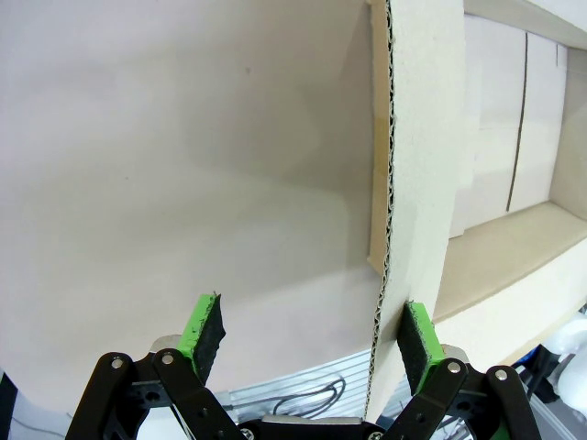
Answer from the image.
Compute the depth of pixel x=525, y=27 in camera coordinates. Answer: 254 millimeters.
Looking at this photo, what's the depth of pixel x=259, y=47? Answer: 215 millimeters.
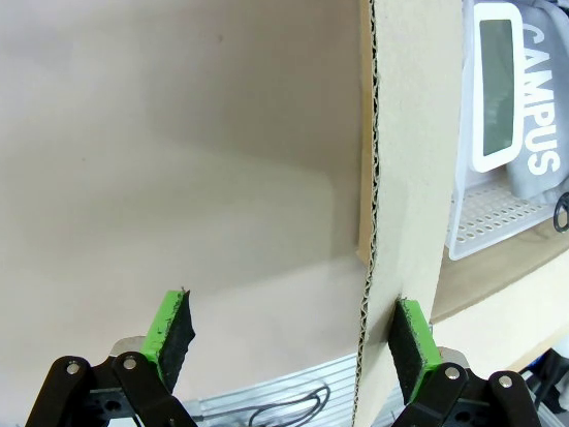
Compute the depth of pixel x=398, y=75 in camera coordinates. Answer: 107 millimeters.
Looking at this photo, what's the depth of pixel x=342, y=104? Answer: 269 millimeters.
